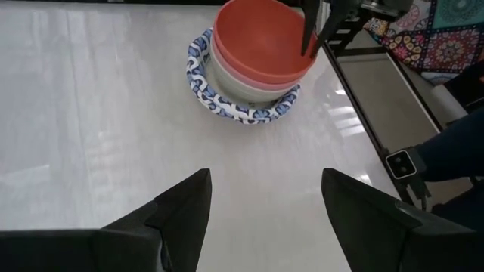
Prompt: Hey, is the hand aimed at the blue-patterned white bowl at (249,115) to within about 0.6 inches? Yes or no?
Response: No

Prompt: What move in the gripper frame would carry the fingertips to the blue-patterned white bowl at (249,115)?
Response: 0.1 inches to the left, 1.4 inches down, 9.7 inches forward

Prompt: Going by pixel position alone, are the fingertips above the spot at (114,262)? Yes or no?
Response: Yes

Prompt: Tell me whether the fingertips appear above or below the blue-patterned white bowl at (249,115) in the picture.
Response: Below

